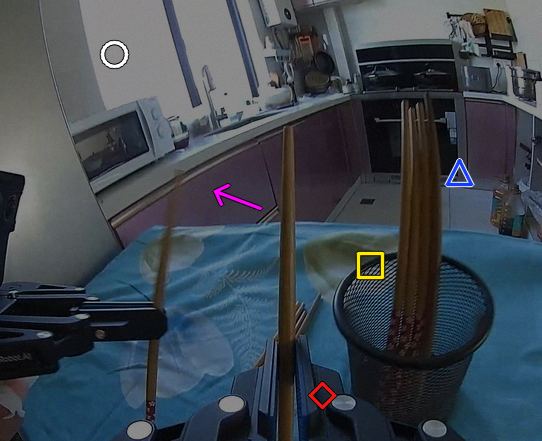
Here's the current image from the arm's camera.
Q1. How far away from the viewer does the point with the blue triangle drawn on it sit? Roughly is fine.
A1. 2011mm or so.

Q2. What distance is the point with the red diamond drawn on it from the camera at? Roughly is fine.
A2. The camera is 77mm from the point with the red diamond drawn on it.

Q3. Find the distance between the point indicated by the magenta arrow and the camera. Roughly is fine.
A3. The camera is 999mm from the point indicated by the magenta arrow.

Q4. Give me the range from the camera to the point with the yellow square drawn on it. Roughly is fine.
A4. Around 174mm.

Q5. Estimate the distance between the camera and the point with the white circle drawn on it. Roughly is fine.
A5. Estimated at 1254mm.

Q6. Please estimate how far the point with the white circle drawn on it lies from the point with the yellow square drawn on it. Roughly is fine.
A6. 1707mm or so.

